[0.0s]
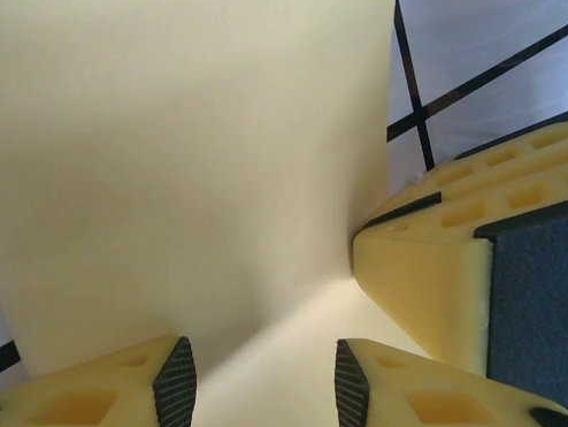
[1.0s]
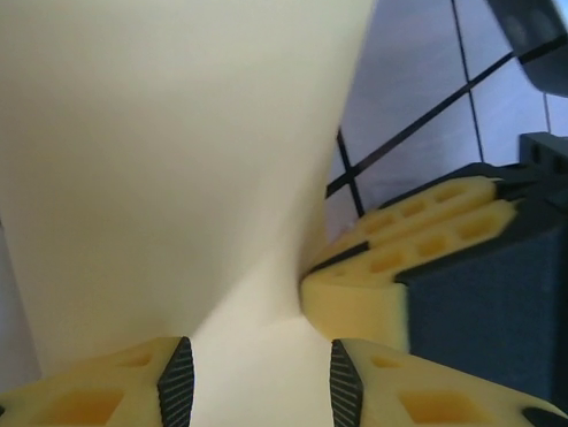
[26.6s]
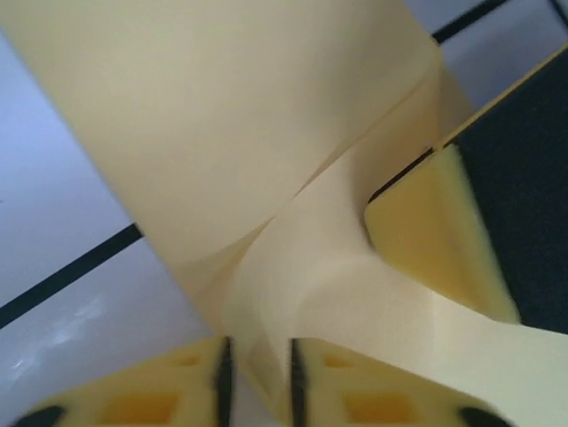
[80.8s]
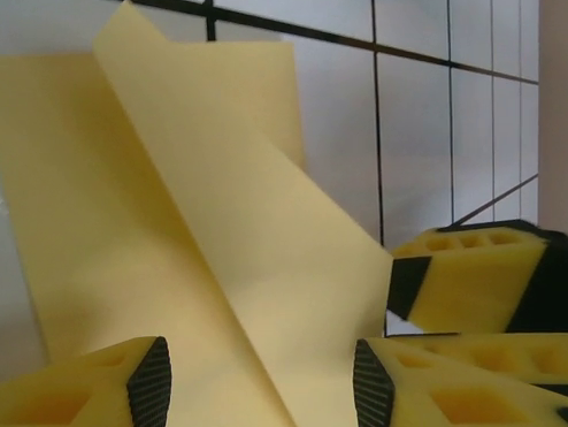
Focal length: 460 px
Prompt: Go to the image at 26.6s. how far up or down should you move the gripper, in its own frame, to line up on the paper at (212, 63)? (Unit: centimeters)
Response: up 5.0 cm

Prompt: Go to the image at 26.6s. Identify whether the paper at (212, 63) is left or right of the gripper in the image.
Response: left

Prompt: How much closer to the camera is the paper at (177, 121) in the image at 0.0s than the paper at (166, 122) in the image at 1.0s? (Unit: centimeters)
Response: 2.4 cm

